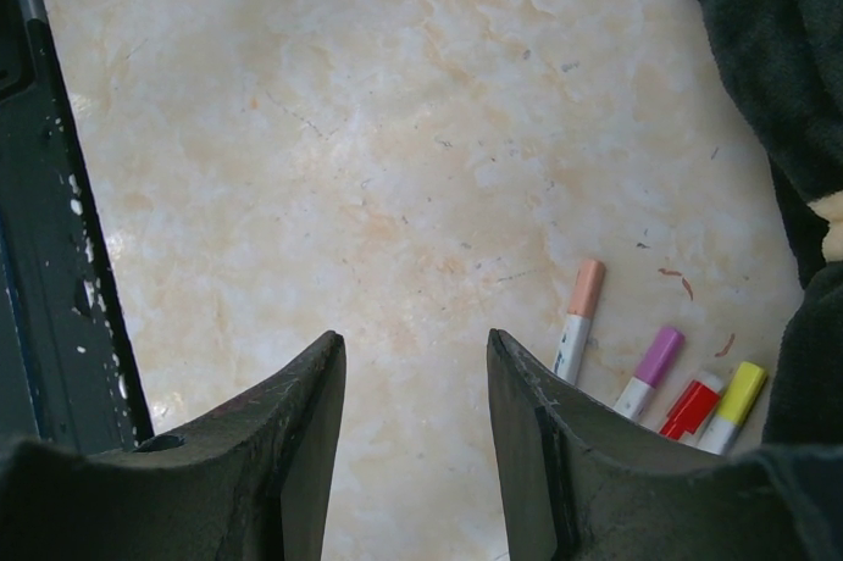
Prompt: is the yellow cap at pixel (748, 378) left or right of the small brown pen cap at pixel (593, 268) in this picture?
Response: Right.

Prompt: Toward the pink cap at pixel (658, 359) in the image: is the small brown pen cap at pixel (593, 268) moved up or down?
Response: Down.

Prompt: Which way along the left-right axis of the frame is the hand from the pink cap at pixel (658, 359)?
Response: Left.

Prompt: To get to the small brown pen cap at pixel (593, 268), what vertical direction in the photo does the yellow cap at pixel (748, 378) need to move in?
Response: Up.

